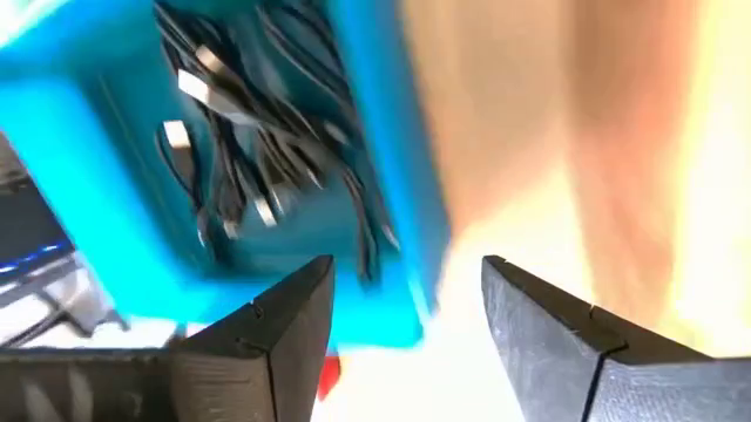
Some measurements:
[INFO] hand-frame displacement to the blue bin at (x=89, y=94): 217mm left, 44mm up, 184mm forward
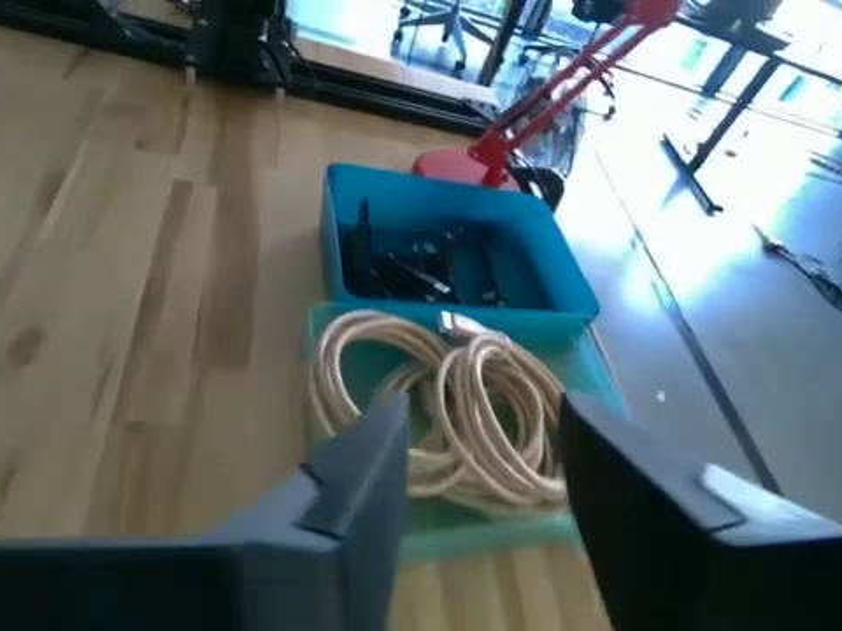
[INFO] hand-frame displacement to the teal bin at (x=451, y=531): 2mm left, 234mm down, 232mm forward
